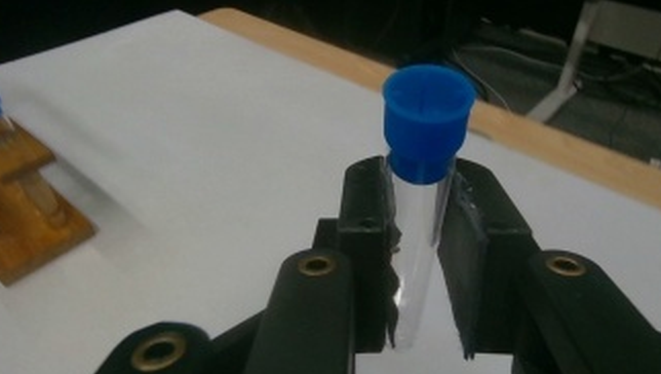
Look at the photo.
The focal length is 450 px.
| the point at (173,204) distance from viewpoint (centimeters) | 41.1 |
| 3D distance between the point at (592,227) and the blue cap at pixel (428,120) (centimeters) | 37.3 |
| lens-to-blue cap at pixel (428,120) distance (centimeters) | 6.2 |
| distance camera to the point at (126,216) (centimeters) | 40.2 |
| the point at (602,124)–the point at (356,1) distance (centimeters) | 102.7 |
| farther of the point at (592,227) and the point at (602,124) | point at (602,124) |
